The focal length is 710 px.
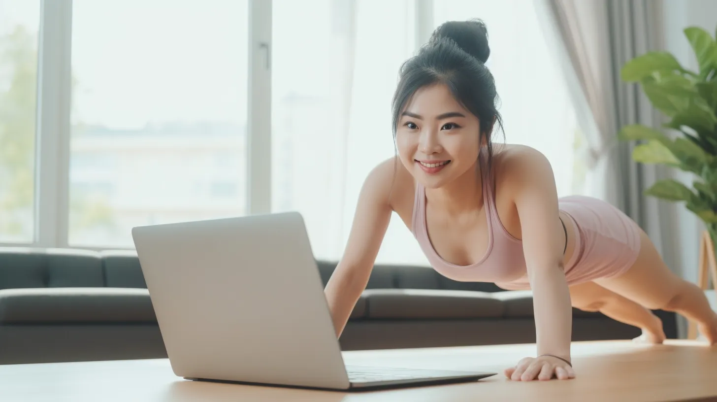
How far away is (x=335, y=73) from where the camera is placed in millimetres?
4145

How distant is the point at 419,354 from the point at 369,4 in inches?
133

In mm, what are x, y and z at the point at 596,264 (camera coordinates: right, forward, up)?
(584, 1740, -155)

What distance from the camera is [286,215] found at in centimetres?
72

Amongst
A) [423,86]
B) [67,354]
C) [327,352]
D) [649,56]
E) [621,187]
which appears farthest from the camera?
[621,187]

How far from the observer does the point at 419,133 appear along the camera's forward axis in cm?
123

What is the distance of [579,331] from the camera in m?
3.63

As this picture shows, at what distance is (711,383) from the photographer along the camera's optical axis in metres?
0.82

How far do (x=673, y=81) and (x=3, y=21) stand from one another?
339cm

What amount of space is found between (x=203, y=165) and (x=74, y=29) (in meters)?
0.98

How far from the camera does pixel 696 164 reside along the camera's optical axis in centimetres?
362

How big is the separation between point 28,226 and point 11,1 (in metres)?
1.15

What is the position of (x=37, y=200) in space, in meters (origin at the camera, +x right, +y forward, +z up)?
(-1.63, 3.60, 0.00)

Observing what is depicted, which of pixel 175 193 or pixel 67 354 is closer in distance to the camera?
pixel 67 354

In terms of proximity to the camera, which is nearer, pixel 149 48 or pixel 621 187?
pixel 149 48

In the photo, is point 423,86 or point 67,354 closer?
point 423,86

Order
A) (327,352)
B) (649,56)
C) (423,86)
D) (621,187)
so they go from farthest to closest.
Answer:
(621,187), (649,56), (423,86), (327,352)

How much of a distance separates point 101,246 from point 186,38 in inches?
49.0

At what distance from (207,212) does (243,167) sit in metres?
0.33

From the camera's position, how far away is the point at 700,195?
12.1ft

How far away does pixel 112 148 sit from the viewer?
3.82 metres

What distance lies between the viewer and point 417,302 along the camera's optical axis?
10.2ft

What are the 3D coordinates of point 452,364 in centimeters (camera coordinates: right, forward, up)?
(15, 112, -26)
